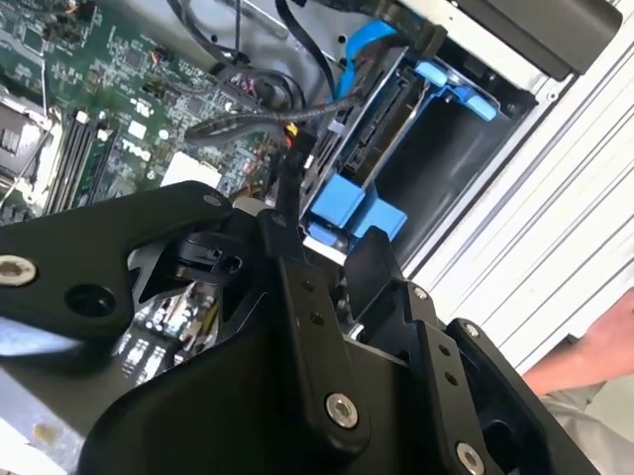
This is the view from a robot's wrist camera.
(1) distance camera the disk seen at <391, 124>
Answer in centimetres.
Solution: 20.7cm.
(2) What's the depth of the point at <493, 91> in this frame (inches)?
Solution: 7.7in.
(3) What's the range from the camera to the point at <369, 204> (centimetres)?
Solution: 22.8cm.
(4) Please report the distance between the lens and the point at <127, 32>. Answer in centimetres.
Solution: 30.9cm.
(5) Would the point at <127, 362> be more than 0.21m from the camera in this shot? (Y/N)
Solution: Y.
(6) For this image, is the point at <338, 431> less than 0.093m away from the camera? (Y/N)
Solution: Y.
